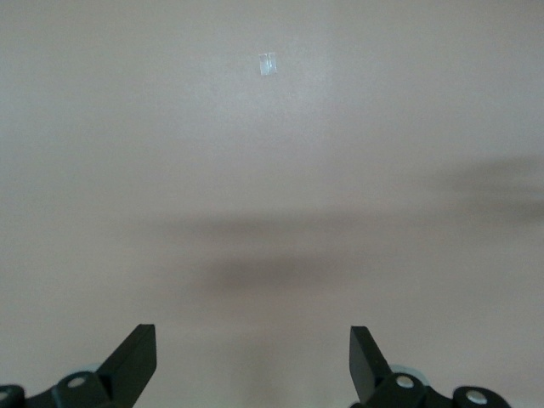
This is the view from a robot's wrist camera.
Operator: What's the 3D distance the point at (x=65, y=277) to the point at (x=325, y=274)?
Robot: Estimated: 0.436 m.
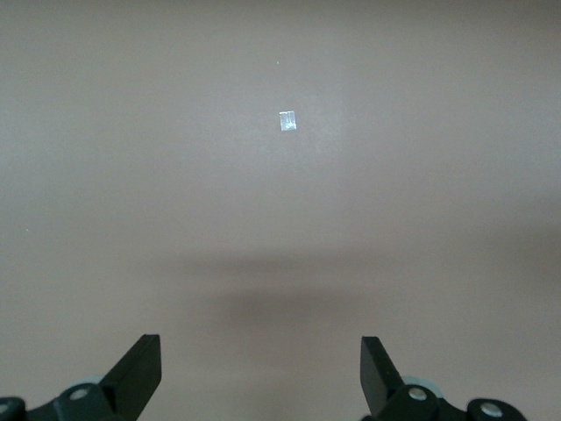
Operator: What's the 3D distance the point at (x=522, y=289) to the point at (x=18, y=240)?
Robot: Estimated: 0.870 m.
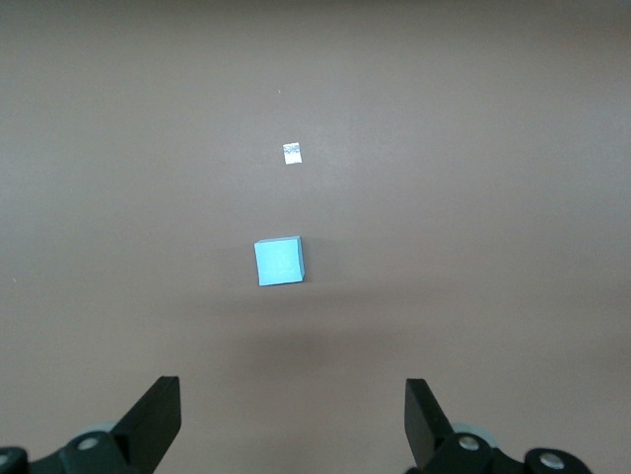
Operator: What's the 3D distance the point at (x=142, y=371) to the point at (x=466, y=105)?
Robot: Estimated: 0.652 m.
